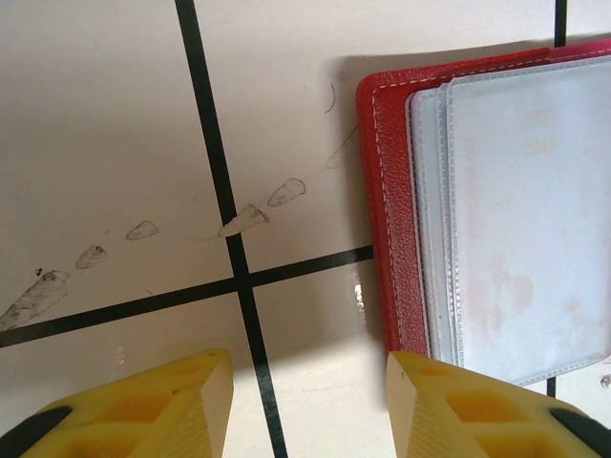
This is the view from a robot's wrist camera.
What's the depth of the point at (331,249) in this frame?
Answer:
Around 10.3 cm.
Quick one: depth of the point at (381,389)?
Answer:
Around 11.8 cm.
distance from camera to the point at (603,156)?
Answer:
Around 10.8 cm.
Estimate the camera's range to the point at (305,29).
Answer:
Around 8.8 cm.
